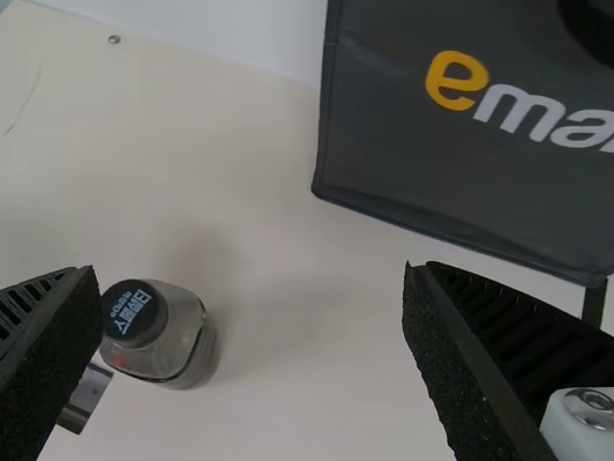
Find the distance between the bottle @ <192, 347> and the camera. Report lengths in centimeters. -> 30.1 cm
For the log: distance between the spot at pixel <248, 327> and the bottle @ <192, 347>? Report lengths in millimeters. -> 120 mm
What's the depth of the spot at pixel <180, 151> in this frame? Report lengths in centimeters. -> 49.9 cm
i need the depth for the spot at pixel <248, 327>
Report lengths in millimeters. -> 419 mm
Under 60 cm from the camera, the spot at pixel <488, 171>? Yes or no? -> Yes
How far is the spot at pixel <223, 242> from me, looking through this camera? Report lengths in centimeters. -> 45.5 cm
